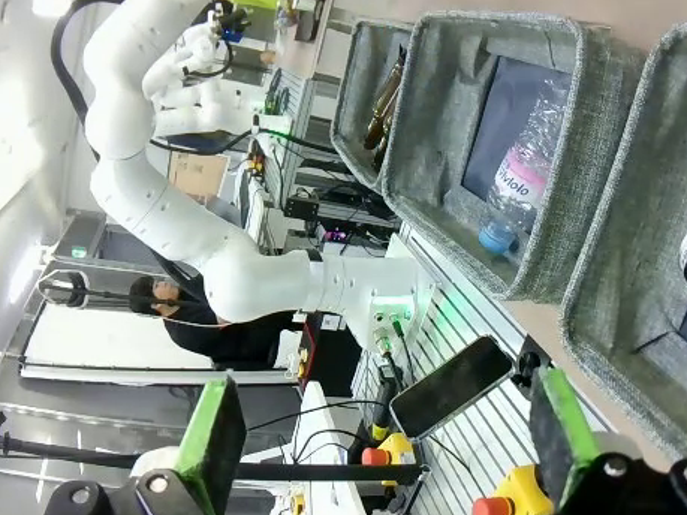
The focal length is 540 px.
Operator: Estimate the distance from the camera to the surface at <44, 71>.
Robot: 361.6 cm.
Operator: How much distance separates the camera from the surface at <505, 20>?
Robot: 42.2 cm.
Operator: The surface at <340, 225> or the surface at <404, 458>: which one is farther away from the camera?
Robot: The surface at <340, 225>.
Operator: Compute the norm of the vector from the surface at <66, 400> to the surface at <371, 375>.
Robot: 303.1 cm.
